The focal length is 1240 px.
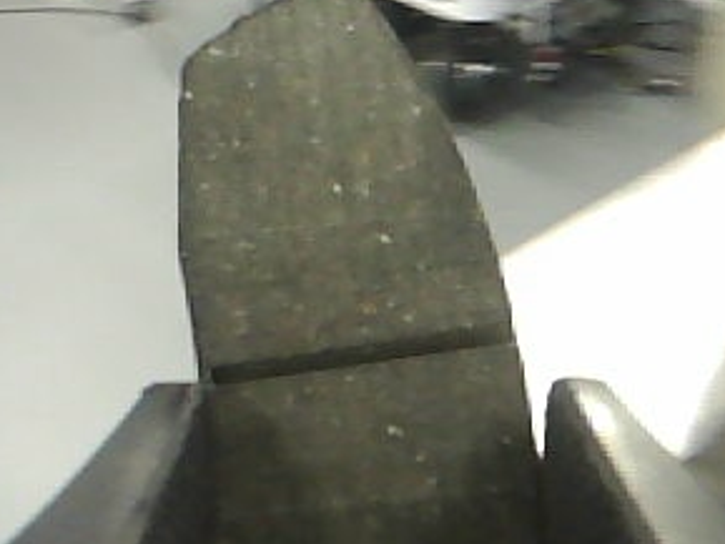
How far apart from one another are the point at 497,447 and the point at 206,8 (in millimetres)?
2718

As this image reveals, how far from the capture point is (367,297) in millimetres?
125

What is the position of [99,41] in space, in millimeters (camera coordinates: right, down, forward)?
(-565, -495, 2635)

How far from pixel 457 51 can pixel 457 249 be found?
2158 millimetres

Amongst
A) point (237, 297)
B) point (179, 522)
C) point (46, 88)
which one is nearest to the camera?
point (179, 522)

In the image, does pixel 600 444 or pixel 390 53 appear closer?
pixel 600 444

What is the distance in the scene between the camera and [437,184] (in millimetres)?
132

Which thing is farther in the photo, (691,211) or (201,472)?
(691,211)

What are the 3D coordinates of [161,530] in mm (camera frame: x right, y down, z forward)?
(-15, 19, 95)

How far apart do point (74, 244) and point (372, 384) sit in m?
1.96

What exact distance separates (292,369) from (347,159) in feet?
0.09

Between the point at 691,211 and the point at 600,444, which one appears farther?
the point at 691,211

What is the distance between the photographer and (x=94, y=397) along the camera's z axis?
1716mm

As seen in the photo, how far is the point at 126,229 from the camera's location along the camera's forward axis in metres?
2.05

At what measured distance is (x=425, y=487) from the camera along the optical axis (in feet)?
0.38

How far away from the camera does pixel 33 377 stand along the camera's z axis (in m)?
1.76

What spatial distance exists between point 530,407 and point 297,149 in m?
0.04

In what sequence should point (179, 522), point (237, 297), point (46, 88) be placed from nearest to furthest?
1. point (179, 522)
2. point (237, 297)
3. point (46, 88)

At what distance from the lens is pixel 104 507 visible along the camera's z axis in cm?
9.4

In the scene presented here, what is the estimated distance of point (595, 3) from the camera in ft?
7.56

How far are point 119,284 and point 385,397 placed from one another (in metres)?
1.85

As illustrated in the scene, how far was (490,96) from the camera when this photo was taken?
91.50 inches

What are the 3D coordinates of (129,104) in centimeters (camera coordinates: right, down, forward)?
(-45.4, -32.7, 239.9)
